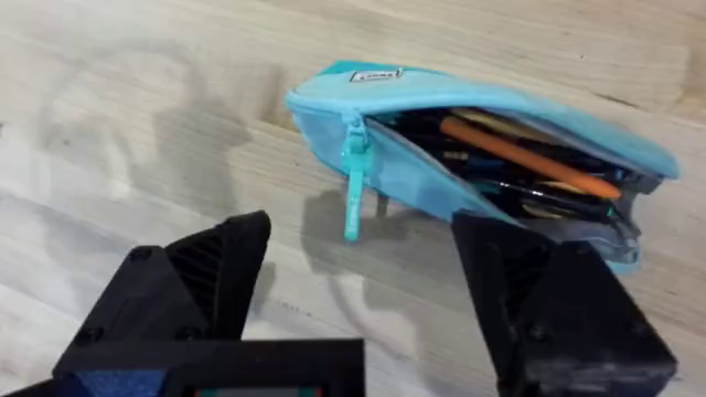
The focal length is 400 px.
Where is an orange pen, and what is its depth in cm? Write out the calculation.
Pixel: (530, 154)
Edge pixels: (441, 122), (619, 197)
Size in pixels = √((619 - 441)² + (197 - 122)²) = 193 px
Real size ≈ 11.3 cm
Depth = focal length × real size / size in pixels = 400 × 11.3 / 193 = 23.4 cm
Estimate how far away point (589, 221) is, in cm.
25.5
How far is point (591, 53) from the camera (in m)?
0.279
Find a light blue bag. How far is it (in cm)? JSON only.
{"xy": [387, 84], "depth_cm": 24.2}
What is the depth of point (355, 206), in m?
0.230
